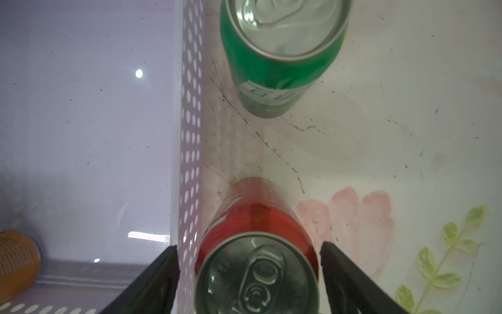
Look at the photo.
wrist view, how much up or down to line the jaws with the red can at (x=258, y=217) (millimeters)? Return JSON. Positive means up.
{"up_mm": 22}

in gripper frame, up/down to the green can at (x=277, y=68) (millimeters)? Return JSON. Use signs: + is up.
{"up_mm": 85}

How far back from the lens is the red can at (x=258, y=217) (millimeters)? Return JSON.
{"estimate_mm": 88}

